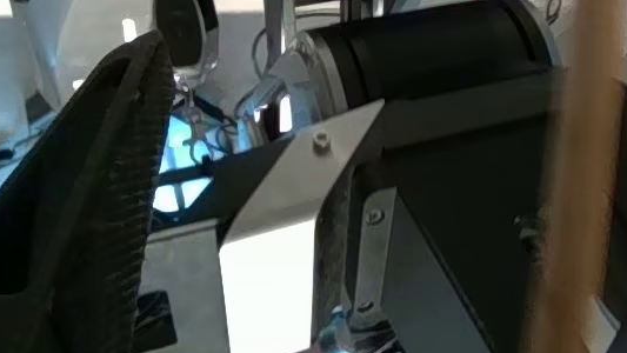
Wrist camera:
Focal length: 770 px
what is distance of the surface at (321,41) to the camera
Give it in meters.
Approximately 0.511 m.
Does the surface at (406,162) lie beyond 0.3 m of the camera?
Yes.
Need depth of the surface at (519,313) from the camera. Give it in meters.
Approximately 0.371 m.
